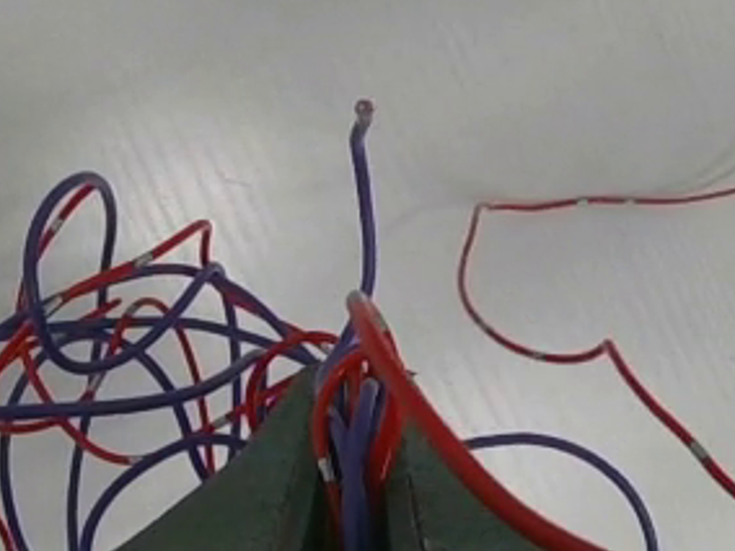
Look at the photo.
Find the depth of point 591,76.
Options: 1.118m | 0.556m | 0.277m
0.277m
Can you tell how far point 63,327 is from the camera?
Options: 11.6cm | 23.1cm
23.1cm
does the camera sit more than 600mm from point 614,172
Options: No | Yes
No
